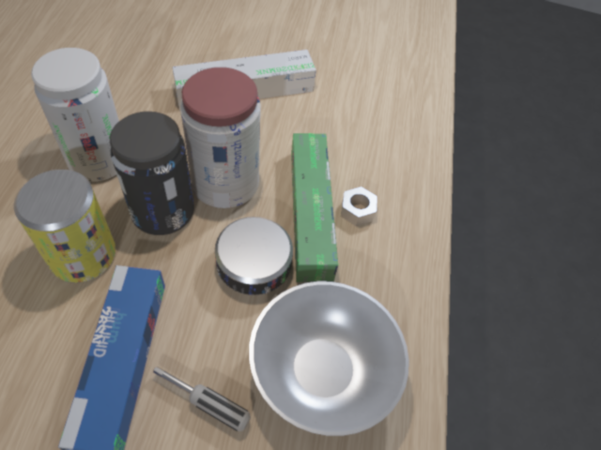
* **camera range to the bowl seen at 329,358:** 20.7in
* **the jar seen at 153,172 observed depth:** 19.8in
* **farther of the can seen at 66,224 and the spot at pixel 96,174:** the spot at pixel 96,174
* **distance from camera to the spot at pixel 193,418:** 19.1in
* **the spot at pixel 361,237 observed depth:** 24.3in
* **depth to the spot at pixel 228,309:** 21.7in
